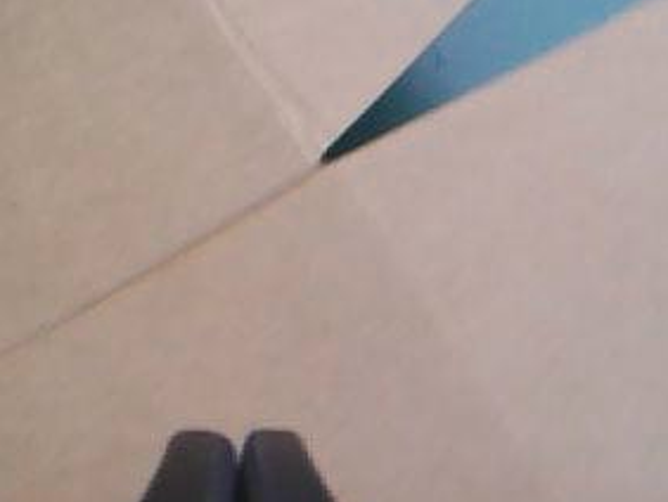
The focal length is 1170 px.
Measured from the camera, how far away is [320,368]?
10.18 inches

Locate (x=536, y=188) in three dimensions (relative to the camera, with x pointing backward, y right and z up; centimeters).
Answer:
(-28.8, 4.8, 1.5)

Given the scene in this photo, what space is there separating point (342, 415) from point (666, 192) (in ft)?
0.333

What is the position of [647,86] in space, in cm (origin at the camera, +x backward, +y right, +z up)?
(-30.9, 8.0, 4.2)

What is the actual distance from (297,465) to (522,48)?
0.741ft

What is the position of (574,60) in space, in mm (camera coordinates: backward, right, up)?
(-308, 61, 49)

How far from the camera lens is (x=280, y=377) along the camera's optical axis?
0.841 feet

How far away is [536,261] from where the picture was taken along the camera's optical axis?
279mm

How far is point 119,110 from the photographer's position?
0.890ft

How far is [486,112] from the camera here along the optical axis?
29.5 cm

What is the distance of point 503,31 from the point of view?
0.318 metres

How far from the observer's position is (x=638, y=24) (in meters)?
0.318

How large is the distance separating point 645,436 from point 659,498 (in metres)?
0.013

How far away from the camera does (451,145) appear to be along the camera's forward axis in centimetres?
28.9

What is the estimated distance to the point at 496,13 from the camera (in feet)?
1.051

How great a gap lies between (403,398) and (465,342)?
0.066 ft
